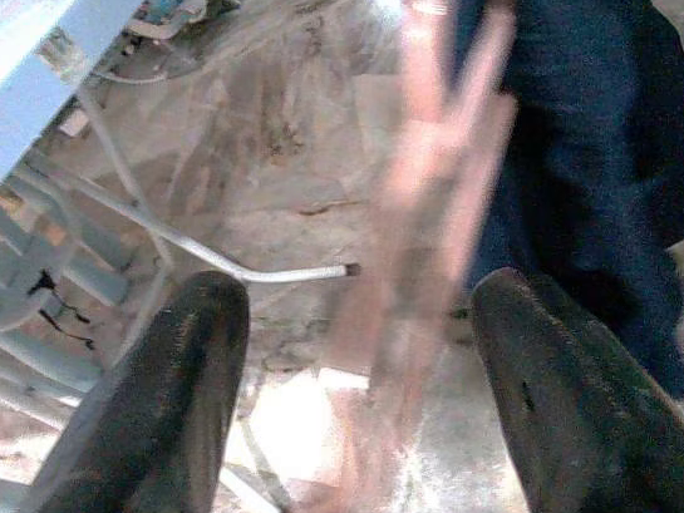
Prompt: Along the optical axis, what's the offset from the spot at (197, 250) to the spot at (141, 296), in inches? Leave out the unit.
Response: 11.7

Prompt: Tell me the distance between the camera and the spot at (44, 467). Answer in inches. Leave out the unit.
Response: 2.2

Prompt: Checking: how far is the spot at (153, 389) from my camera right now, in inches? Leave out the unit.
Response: 2.4

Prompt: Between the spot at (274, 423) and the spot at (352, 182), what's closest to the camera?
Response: spot at (274, 423)

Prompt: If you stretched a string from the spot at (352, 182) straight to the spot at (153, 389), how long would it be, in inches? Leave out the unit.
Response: 44.5

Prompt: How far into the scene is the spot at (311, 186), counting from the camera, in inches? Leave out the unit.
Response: 47.8

